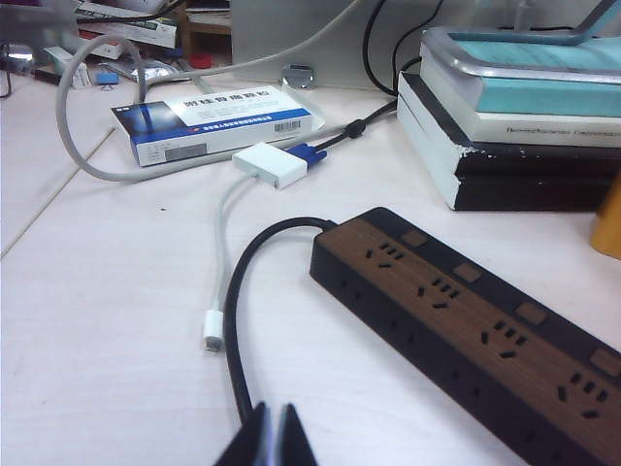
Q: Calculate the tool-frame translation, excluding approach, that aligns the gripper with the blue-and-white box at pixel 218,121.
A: left 9.7 cm and down 3.9 cm
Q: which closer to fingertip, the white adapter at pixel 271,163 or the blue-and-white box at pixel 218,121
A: the white adapter
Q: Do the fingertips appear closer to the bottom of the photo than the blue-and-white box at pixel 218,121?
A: yes
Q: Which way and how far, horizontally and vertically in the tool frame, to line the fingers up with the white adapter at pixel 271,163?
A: left 3.8 cm and down 6.0 cm
